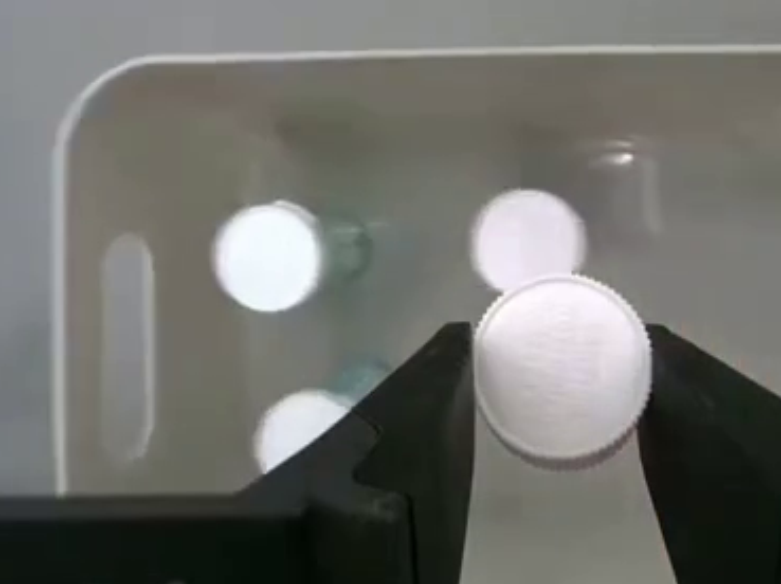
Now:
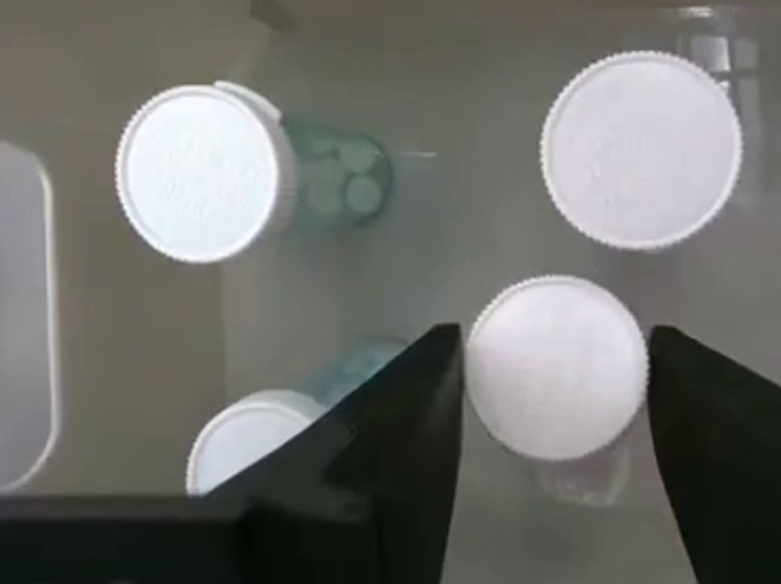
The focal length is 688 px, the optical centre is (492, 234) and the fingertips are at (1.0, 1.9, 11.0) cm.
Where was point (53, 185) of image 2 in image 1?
[154, 259]
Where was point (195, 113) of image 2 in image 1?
[263, 221]
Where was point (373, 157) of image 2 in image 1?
[358, 233]
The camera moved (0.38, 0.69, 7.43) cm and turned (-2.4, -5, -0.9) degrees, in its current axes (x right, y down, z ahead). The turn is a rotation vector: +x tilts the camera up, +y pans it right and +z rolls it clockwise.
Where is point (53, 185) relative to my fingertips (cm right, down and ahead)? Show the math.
Same point in image 1: (154, 259)
Lens distortion: small
Without the rotation = (154, 259) rotated by (2.4, 5, 0.9) degrees = (226, 225)
Disparity in x = 226 - 53 = 173 px
Pixels from centre = 226 - 492 = -266 px
Depth = (focal length × move right - pixels from centre × move ahead) / disparity = (688 × 0.38 - (-266) × 7.43) / 173 = (261.44 - (-1976.38)) / 173 = 2237.82 / 173 = 12.9 cm
Right of the camera = (x - centre x) × depth / focal length = (53 - 492) × 12.9 / 688 = -8.2 cm
Down from the camera = (y - centre y) × depth / focal length = (185 - 234) × 12.9 / 688 = -0.9 cm
Offset = (right, down, depth) - fingertips = (-8.2, -0.9, 12.9) - (1.0, 1.9, 11.0) = (-9.2, -2.8, 1.9) cm
Would closing now pinch that exact spot? no
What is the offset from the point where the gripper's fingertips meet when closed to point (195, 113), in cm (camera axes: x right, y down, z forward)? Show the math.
Same point in image 1: (263, 221)
Lens distortion: small
Without the rotation = (263, 221) rotated by (2.4, 5, 0.9) degrees = (328, 190)
Disparity in x = 328 - 195 = 133 px
Pixels from centre = 328 - 492 = -164 px
Depth = (focal length × move right - pixels from centre × move ahead) / disparity = (688 × 0.38 - (-164) × 7.43) / 133 = (261.44 - (-1218.52)) / 133 = 1479.96 / 133 = 11.1 cm
Right of the camera = (x - centre x) × depth / focal length = (195 - 492) × 11.1 / 688 = -4.8 cm
Down from the camera = (y - centre y) × depth / focal length = (113 - 234) × 11.1 / 688 = -2.0 cm
Offset = (right, down, depth) - fingertips = (-4.8, -2.0, 11.1) - (1.0, 1.9, 11.0) = (-5.8, -3.9, 0.1) cm
Would closing now pinch that exact spot? no
